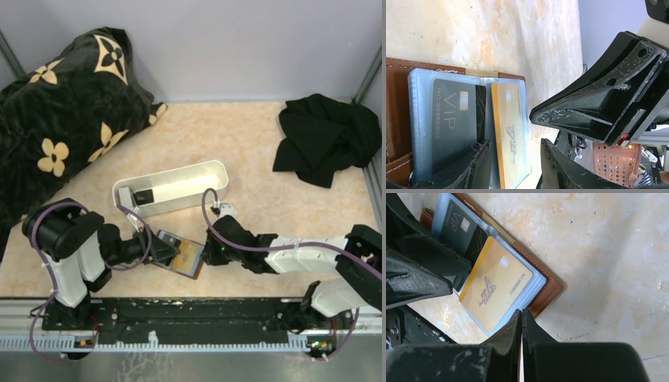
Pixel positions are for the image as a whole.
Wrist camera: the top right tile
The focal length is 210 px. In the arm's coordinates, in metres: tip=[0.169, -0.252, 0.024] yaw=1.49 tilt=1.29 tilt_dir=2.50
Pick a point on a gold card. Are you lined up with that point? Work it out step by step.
Gold card: pixel (509, 139)
Going straight down, the gripper lands at: (500, 142)
Error right in the picture ~ 0.016 m
Error up in the picture ~ 0.002 m
Picture right, in the arm's axes = (cos(yaw), sin(yaw)) = (cos(1.49), sin(1.49)) = (0.081, 0.997)
Picture up, in the arm's axes = (-sin(yaw), cos(yaw)) = (-0.997, 0.081)
Move = error right * picture right + error up * picture up = 0.016 * (0.081, 0.997) + 0.002 * (-0.997, 0.081) = (-0.001, 0.016) m
Goal = tip + move = (0.169, -0.252) + (-0.001, 0.016) = (0.168, -0.236) m
Distance to move = sqrt((-0.001)**2 + 0.016**2) = 0.016 m
Lined up (within 0.02 m)? 0.016 < 0.02, so yes
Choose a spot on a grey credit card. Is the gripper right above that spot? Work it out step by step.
Grey credit card: pixel (453, 125)
Going straight down, the gripper lands at: (500, 142)
Error right in the picture ~ -0.051 m
Error up in the picture ~ 0.011 m
Picture right, in the arm's axes = (cos(yaw), sin(yaw)) = (cos(1.49), sin(1.49)) = (0.081, 0.997)
Picture up, in the arm's axes = (-sin(yaw), cos(yaw)) = (-0.997, 0.081)
Move = error right * picture right + error up * picture up = -0.051 * (0.081, 0.997) + 0.011 * (-0.997, 0.081) = (-0.015, -0.050) m
Goal = tip + move = (0.169, -0.252) + (-0.015, -0.050) = (0.154, -0.302) m
Distance to move = sqrt((-0.015)**2 + (-0.050)**2) = 0.052 m
Lined up (within 0.02 m)? 0.052 >= 0.02, so no
